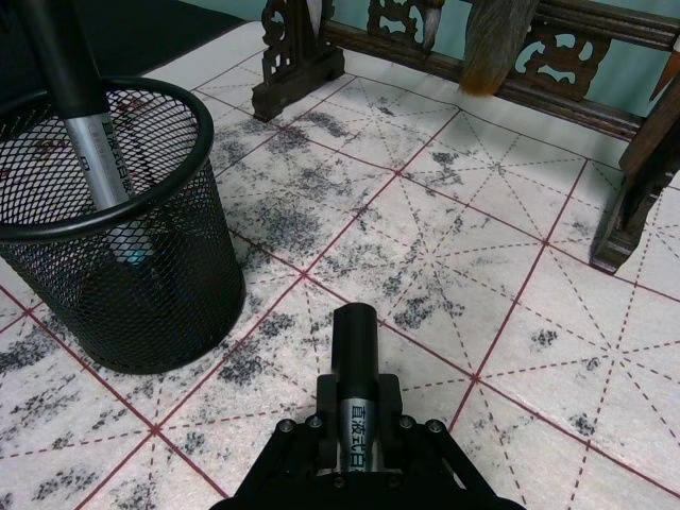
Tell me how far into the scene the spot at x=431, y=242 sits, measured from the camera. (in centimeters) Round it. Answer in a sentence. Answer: Looking through the camera, the spot at x=431, y=242 is about 24 cm away.
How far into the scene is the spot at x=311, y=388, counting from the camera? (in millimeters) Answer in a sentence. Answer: The spot at x=311, y=388 lies at roughly 182 mm from the camera.
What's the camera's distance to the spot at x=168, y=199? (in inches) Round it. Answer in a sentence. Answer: Measured from the camera, the spot at x=168, y=199 is 5 in away.
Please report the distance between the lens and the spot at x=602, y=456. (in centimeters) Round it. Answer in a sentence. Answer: The distance from the camera to the spot at x=602, y=456 is 16 cm.
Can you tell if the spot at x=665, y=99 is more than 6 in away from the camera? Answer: Yes
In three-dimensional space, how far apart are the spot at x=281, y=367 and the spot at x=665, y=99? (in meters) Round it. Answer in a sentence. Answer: Taking depth into account, the spot at x=281, y=367 and the spot at x=665, y=99 are 0.22 m apart.
